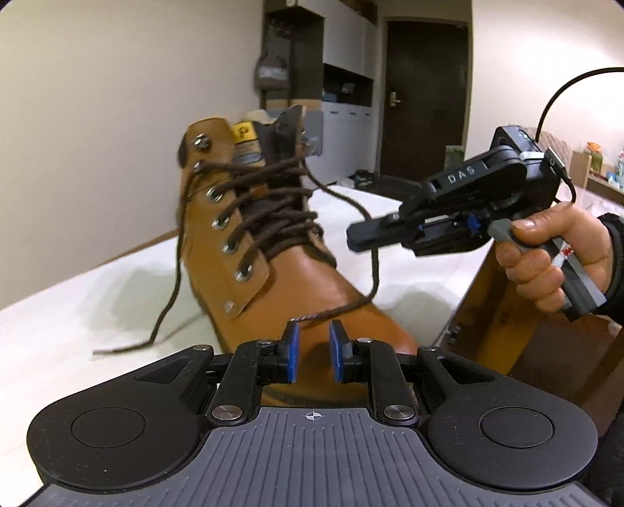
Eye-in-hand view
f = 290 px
Which is farther out, the surface at (347, 14) or the surface at (524, 143)? Answer in a sentence.

Given the surface at (347, 14) and the surface at (524, 143), the farther one from the lens is the surface at (347, 14).

Which is farther out, the surface at (107, 82) or the surface at (413, 134)? Answer in a sentence.

Given the surface at (107, 82) and the surface at (413, 134), the farther one from the lens is the surface at (413, 134).

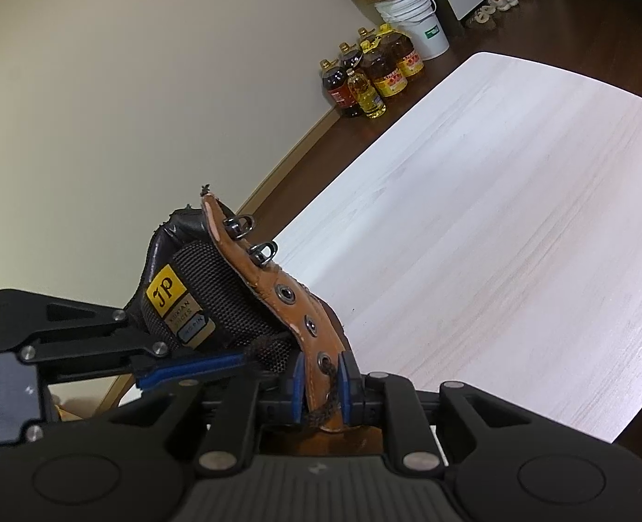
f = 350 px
Which is farther out, the surface at (240, 418) or the surface at (356, 86)? Answer in a sentence.

Given the surface at (240, 418) and the surface at (356, 86), the farther one from the lens is the surface at (356, 86).

Which is farther out, the surface at (383, 165) or the surface at (597, 228)? Answer in a sentence.

Given the surface at (383, 165) and the surface at (597, 228), the farther one from the lens is the surface at (383, 165).

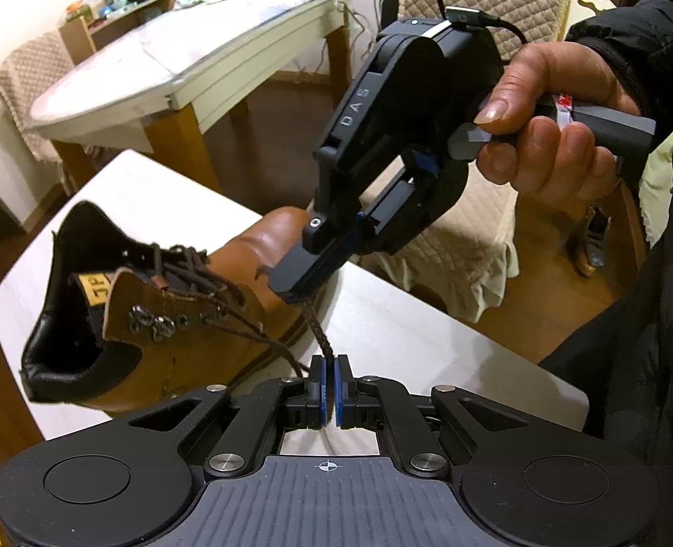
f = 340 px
Which is farther out, the surface at (313, 93) or the surface at (188, 52)? Answer in a sentence.

Given the surface at (313, 93) and the surface at (188, 52), the farther one from the lens is the surface at (313, 93).

Which is farther out, the surface at (116, 71) or the surface at (234, 121)? Answer in a sentence.

Given the surface at (116, 71) and the surface at (234, 121), the farther one from the lens is the surface at (234, 121).

